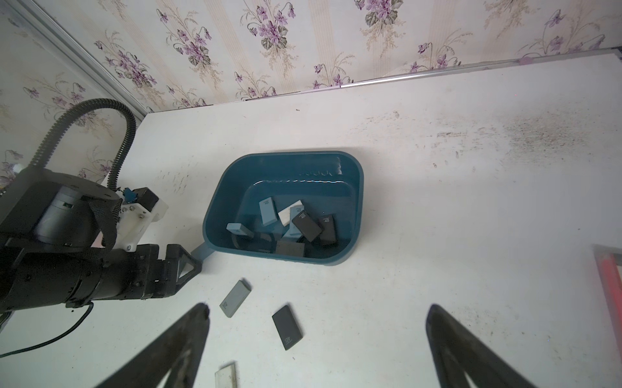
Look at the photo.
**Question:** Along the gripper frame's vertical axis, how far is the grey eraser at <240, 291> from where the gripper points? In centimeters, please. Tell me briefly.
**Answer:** It's 19.0 centimeters down in the gripper's frame.

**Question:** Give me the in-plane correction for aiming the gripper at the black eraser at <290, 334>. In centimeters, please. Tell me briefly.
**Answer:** 3.2 centimeters to the left and 20.0 centimeters down.

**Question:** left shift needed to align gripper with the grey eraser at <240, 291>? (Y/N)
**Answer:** Y

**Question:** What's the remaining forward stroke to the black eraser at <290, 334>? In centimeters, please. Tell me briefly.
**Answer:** About 11.8 centimeters.

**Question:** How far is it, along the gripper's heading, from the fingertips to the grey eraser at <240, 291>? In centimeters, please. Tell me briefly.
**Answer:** Still 17.4 centimeters.

